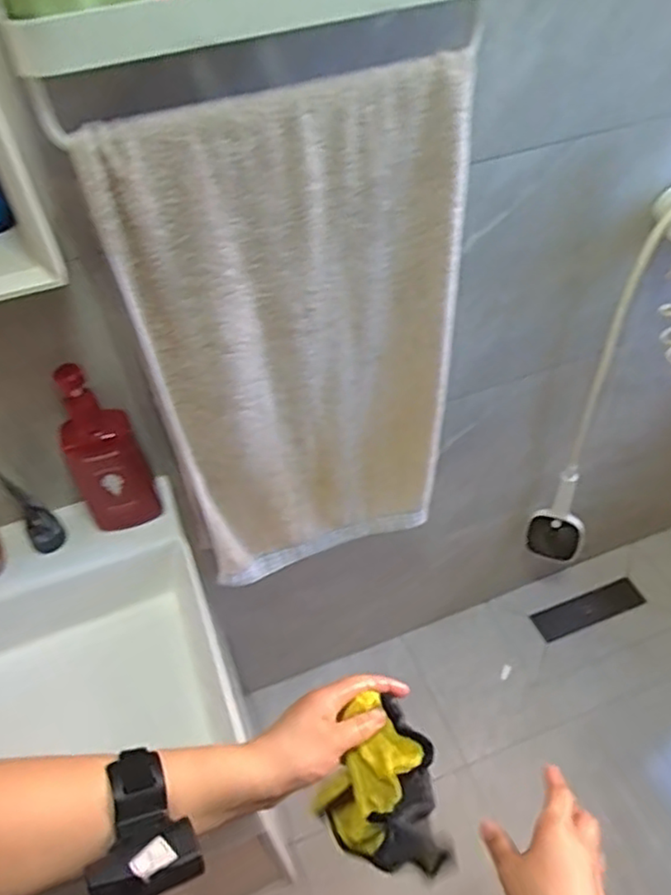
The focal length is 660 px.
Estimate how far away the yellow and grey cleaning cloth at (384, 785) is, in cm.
57.9
